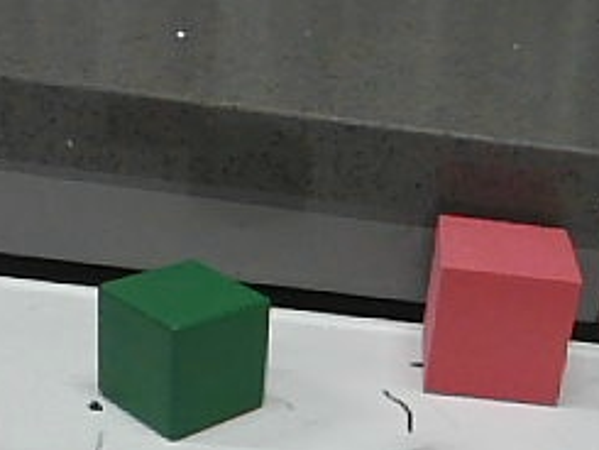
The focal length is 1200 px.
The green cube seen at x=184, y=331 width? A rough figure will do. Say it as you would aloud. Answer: Six centimetres.
